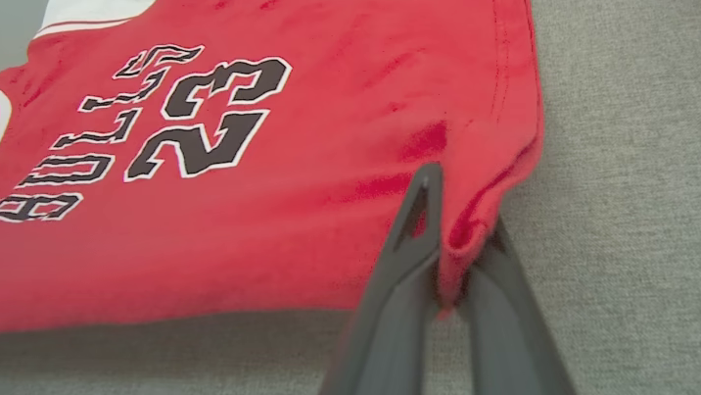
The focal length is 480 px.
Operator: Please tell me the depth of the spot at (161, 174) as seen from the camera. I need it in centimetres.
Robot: Roughly 25.8 centimetres.
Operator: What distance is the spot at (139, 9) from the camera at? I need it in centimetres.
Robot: Roughly 40.8 centimetres.
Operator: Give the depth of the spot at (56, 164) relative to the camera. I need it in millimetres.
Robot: Roughly 303 millimetres.
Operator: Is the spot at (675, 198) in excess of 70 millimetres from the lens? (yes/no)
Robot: Yes.
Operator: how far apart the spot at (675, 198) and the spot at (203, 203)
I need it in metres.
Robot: Roughly 0.191 metres.
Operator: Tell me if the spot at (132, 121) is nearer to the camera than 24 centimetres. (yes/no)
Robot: No.
